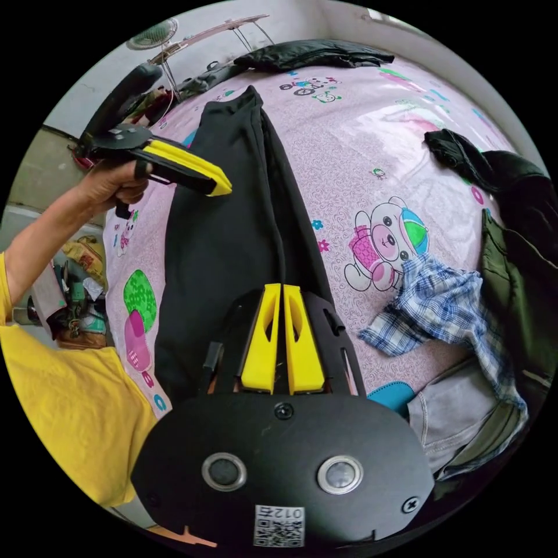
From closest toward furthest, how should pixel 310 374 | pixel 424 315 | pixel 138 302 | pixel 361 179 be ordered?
pixel 310 374 → pixel 424 315 → pixel 361 179 → pixel 138 302

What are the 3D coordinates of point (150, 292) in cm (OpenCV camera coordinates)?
(-25.2, 1.6, 25.5)

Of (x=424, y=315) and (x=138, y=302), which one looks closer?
(x=424, y=315)

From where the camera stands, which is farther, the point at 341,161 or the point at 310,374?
the point at 341,161

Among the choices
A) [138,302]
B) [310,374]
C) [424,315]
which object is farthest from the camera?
[138,302]

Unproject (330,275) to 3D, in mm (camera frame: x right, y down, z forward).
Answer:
(58, -11, 185)

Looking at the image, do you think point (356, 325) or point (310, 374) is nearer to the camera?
point (310, 374)

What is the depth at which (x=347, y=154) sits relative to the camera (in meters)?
0.188

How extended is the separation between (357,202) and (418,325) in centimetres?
16.6

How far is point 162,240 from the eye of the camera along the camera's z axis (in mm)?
257

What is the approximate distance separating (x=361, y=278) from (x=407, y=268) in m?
0.057

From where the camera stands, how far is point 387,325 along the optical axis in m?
0.161

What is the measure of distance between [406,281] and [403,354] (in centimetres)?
9.8

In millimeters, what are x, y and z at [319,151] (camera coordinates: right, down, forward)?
(60, -204, 198)

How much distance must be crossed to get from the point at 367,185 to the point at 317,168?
0.244 feet

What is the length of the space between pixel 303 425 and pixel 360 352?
16.2cm

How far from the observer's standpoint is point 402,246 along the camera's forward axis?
16.7 centimetres

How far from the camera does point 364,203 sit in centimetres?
18.0

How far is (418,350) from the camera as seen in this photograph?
0.502 feet

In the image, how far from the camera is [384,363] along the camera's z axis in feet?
0.536

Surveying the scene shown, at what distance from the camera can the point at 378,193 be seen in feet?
0.578

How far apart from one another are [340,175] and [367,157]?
2.51 inches

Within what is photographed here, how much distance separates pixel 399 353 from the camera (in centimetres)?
15.3
